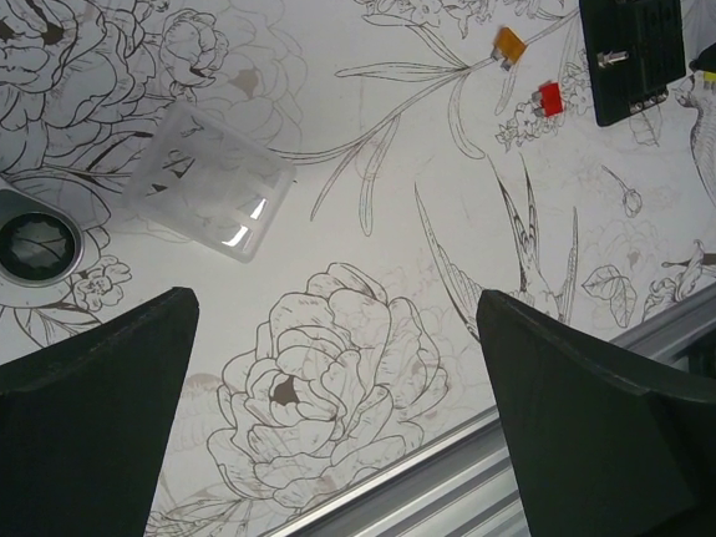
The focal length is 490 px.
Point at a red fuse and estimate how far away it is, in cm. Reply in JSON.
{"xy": [548, 104], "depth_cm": 30.1}
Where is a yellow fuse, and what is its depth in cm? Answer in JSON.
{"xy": [509, 47], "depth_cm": 28.2}
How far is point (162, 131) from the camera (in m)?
0.210
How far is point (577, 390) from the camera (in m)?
0.088
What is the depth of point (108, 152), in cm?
20.2
